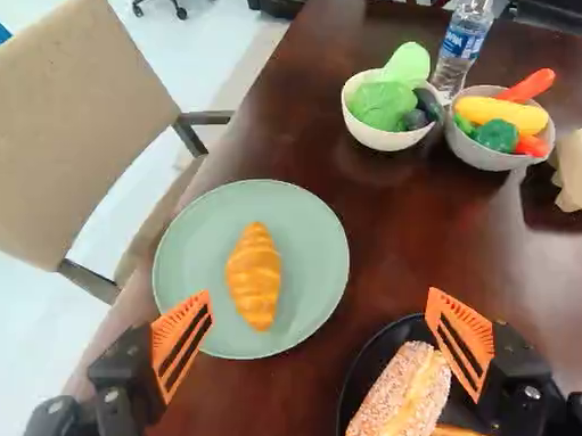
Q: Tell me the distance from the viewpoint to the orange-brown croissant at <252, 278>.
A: Approx. 13 in
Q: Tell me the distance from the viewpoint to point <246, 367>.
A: Approx. 12 in
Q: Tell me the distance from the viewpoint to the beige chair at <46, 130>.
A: Approx. 22 in
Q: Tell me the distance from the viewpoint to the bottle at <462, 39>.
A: Approx. 18 in
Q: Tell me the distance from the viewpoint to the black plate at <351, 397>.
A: Approx. 11 in
